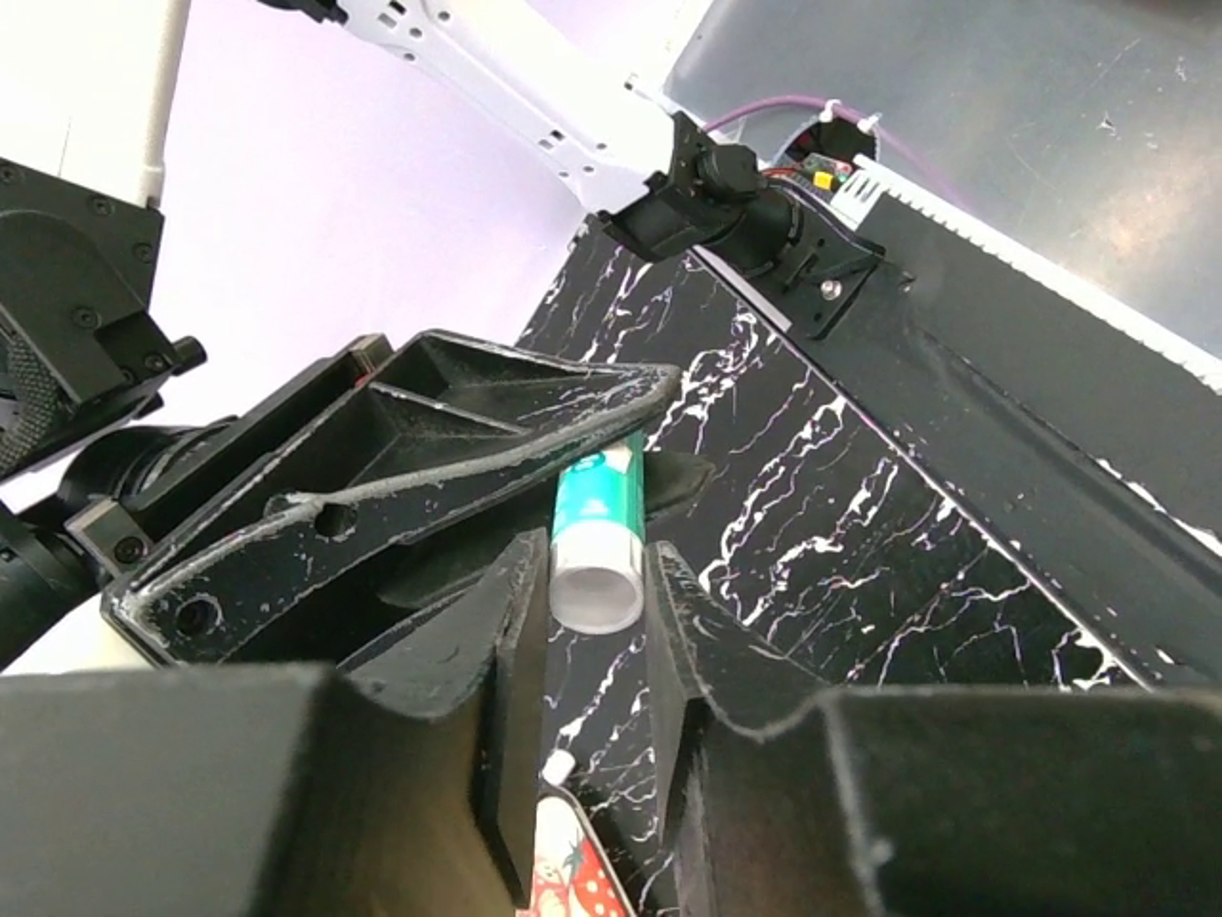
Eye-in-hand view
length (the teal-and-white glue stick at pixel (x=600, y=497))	3.9 centimeters
